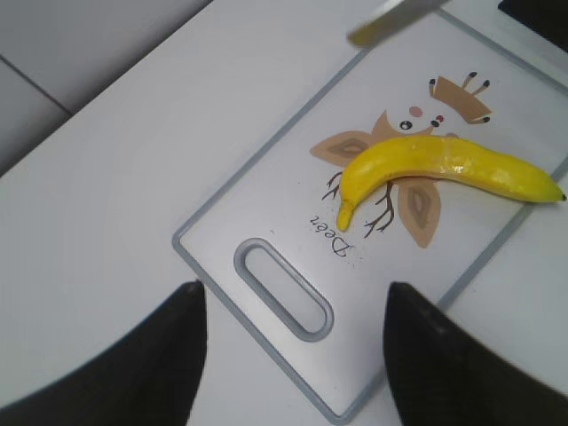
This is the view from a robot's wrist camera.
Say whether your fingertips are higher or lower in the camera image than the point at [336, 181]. lower
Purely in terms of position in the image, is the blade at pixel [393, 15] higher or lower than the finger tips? higher
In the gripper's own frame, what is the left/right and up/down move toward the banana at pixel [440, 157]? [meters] 0.128 meters right, 0.024 meters down
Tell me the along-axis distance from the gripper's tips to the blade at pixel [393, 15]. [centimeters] ~39.4 centimeters
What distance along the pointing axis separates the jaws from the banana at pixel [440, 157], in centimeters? ~26.2 centimeters
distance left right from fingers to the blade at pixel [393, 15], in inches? 4.2 inches right
